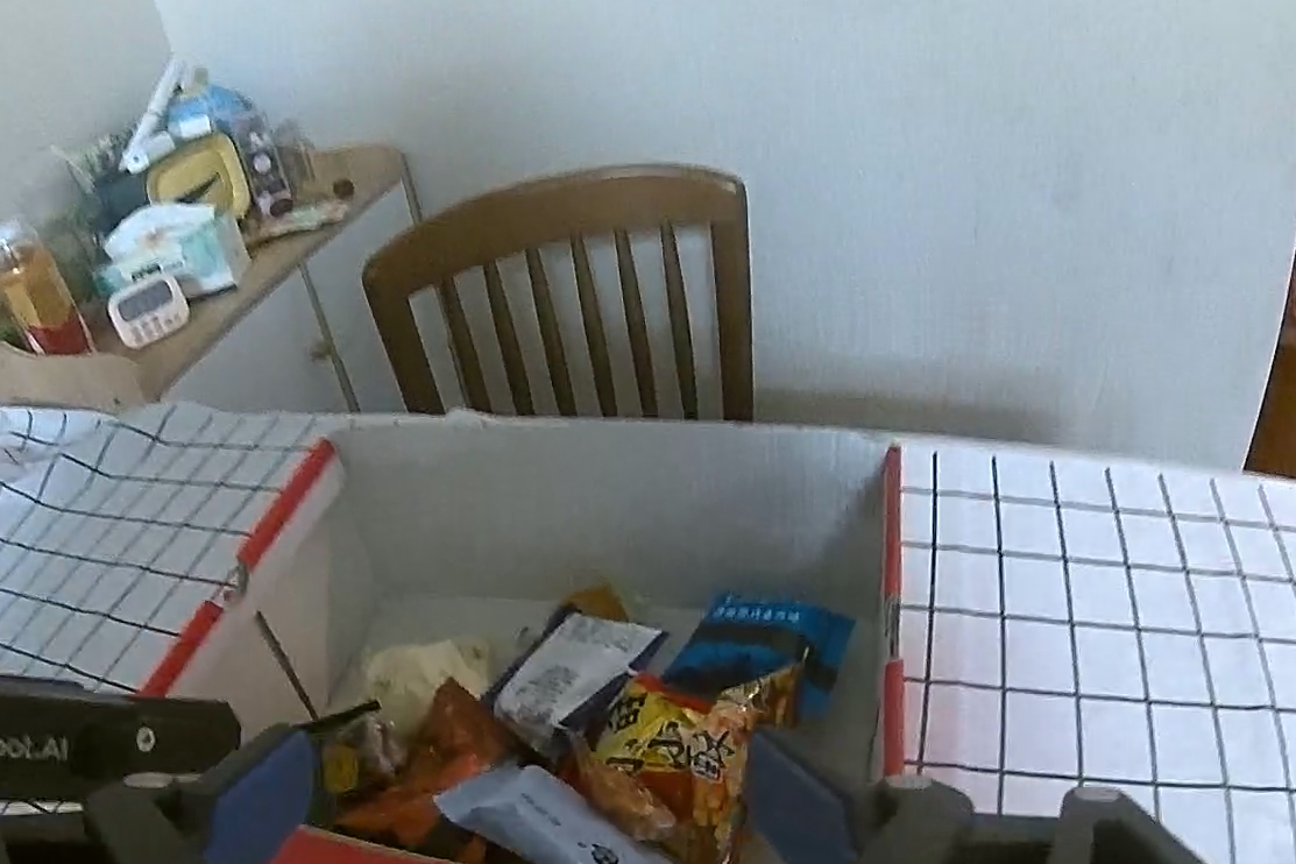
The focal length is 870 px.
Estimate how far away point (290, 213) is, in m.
1.07
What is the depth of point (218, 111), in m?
1.05
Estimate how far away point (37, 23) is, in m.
0.86
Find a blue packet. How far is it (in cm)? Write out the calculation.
Location: (746, 639)
Endpoints: (694, 630), (836, 676)
Size in pixels = √((836 − 694)² + (676 − 630)²) = 149 px
Actual size ≈ 6.6 cm
Depth = focal length × actual size ÷ size in pixels = 870 × 6.6 ÷ 149 = 38.5 cm
